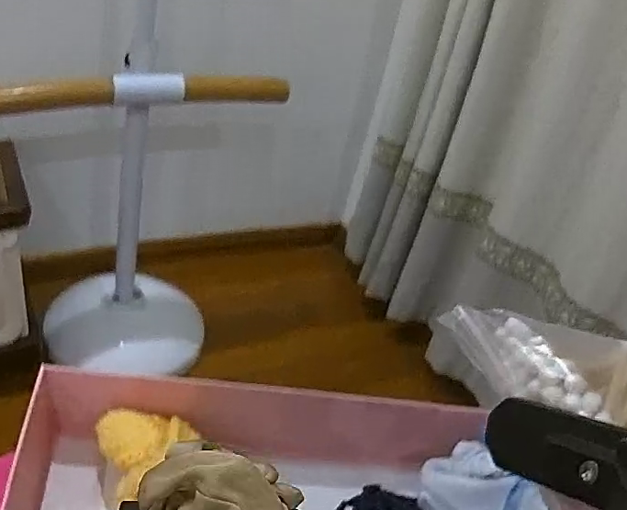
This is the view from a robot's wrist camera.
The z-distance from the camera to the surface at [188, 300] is 1.4 metres.
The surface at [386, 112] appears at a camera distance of 1.5 metres.
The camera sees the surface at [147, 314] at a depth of 1.3 metres.
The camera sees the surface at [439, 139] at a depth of 1.3 metres.
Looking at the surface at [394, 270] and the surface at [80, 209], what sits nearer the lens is the surface at [80, 209].
